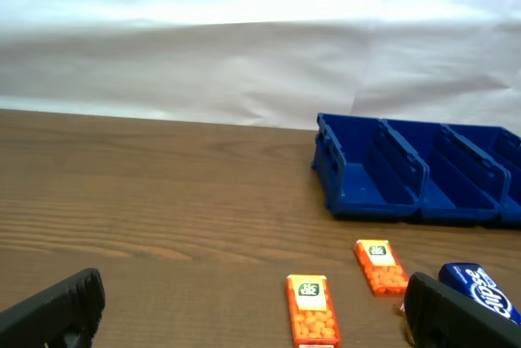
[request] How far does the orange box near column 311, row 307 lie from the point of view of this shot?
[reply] 274 mm
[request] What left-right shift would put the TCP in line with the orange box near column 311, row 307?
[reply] right: 47 mm
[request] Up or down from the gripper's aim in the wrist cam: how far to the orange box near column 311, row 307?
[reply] down: 152 mm
